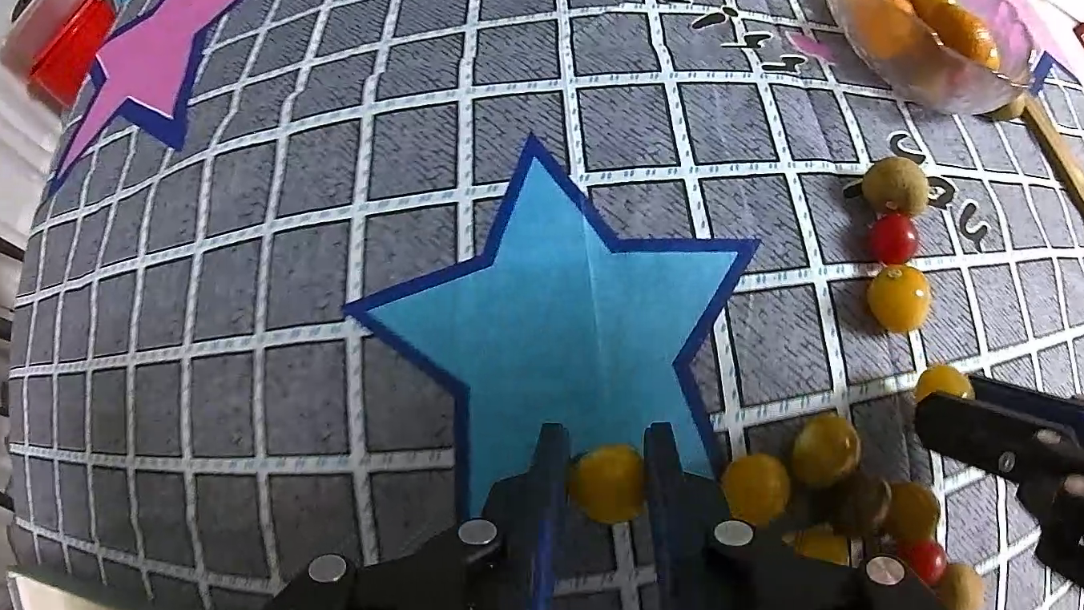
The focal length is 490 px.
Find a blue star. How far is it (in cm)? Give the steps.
Location: (578, 325)
Edges: (404, 282), (709, 424)
Apparent span = √((709 − 404)² + (424 − 282)²) = 336 px
Physical span ≈ 10.6 cm
Depth = focal length × physical span / apparent span = 490 × 10.6 / 336 = 15.5 cm
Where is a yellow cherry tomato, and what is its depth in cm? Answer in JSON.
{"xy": [604, 482], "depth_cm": 10.8}
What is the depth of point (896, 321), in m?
0.146
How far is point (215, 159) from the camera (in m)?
0.156
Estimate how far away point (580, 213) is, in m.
0.160
